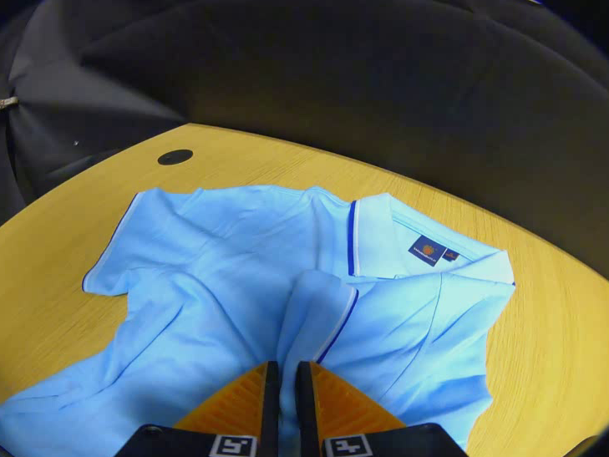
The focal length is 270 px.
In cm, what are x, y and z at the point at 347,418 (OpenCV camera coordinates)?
(1.8, 8.0, 7.6)

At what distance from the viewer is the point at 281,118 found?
0.344 meters

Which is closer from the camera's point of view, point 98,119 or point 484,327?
point 484,327

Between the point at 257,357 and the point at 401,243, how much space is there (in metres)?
0.164

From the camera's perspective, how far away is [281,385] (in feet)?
0.371

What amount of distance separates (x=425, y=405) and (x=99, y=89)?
0.705 metres

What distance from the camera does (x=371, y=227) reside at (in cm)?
24.1

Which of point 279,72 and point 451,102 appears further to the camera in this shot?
point 279,72

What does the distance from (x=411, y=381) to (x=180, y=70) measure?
49.4 centimetres

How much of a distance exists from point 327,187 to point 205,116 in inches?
11.38

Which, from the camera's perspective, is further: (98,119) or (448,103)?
(98,119)

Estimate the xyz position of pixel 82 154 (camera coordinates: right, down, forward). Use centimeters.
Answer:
(-50.9, -21.2, 44.2)

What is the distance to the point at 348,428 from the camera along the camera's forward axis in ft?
0.225

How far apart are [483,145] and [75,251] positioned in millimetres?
436

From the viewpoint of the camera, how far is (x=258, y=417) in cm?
7.6

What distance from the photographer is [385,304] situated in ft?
0.539

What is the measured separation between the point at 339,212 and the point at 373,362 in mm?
160

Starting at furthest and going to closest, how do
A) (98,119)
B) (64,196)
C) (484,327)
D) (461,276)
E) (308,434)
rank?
(98,119) → (64,196) → (461,276) → (484,327) → (308,434)

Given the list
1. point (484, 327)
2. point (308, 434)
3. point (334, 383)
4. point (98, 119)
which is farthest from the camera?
point (98, 119)

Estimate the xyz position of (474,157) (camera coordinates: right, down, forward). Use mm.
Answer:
(190, -93, 247)

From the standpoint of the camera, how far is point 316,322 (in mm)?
151

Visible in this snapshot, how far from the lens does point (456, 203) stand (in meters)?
0.297

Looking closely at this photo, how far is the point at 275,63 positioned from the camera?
0.261 metres
